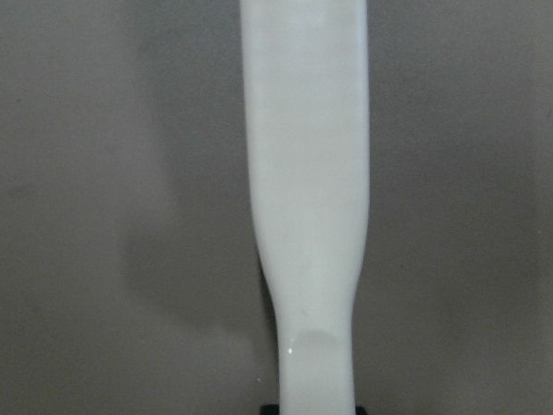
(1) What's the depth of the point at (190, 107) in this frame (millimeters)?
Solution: 193 mm
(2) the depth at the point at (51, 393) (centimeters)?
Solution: 20.8 cm
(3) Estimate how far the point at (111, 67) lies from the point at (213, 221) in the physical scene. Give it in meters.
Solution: 0.085 m
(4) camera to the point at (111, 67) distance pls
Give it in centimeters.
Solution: 19.4 cm
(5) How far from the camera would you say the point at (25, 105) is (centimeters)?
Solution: 19.7 cm
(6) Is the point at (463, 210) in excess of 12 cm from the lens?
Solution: yep
